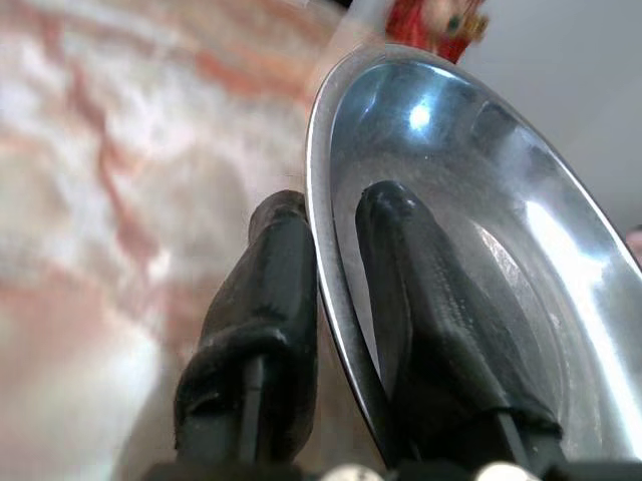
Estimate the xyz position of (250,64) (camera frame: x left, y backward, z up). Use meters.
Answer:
(0.054, -0.320, 0.137)

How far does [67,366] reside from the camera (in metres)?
0.11

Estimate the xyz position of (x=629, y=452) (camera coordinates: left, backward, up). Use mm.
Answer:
(-115, -147, -79)

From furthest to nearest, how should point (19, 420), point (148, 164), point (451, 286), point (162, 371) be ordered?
point (148, 164), point (162, 371), point (19, 420), point (451, 286)

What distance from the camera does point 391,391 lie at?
2.50 inches

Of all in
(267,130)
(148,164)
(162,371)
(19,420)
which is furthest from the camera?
(267,130)

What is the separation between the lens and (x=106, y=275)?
0.14 meters

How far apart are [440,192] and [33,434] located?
0.537 feet

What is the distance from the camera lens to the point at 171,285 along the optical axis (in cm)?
14.6

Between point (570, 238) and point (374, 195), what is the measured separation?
15.3 cm

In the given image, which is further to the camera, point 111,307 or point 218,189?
point 218,189

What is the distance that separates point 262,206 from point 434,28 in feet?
3.79

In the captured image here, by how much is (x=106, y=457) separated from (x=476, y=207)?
0.17 meters

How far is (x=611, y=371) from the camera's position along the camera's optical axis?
6.67 inches

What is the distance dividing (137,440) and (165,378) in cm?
1.9

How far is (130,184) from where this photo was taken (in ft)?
0.56

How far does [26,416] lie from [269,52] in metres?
0.34

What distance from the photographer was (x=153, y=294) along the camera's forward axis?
0.14 metres

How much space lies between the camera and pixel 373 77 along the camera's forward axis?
0.14 m

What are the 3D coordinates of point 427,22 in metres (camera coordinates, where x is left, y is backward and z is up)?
(-0.289, -1.049, 0.562)

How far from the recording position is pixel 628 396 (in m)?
0.16

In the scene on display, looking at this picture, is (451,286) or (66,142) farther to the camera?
(66,142)

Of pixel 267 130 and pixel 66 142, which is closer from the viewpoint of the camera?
pixel 66 142
